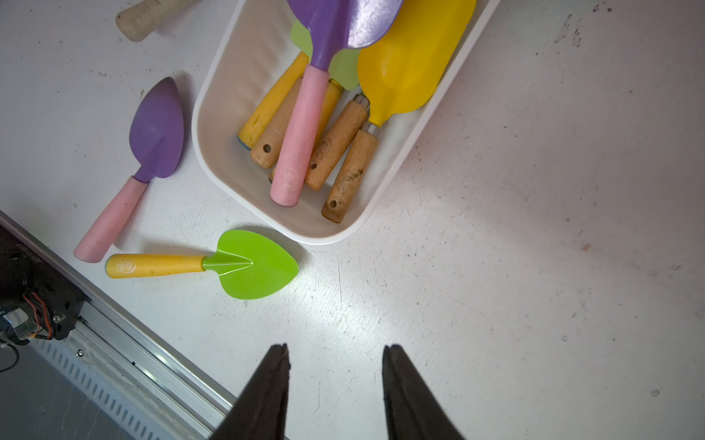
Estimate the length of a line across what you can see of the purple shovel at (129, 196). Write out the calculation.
Actual size ~ 19.8 cm
Edge pixels: (103, 256), (177, 91)
Size in the image = sqrt((177 - 103)**2 + (256 - 91)**2) = 181 px
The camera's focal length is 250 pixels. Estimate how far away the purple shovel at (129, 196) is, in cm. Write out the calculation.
Depth = focal length * actual size / size in the image = 250 * 19.8 / 181 = 27.3 cm
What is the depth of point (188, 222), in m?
0.287
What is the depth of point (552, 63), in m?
0.207
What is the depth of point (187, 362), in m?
0.301
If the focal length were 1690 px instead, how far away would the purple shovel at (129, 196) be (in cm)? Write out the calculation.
Depth = focal length * actual size / size in the image = 1690 * 19.8 / 181 = 184.9 cm
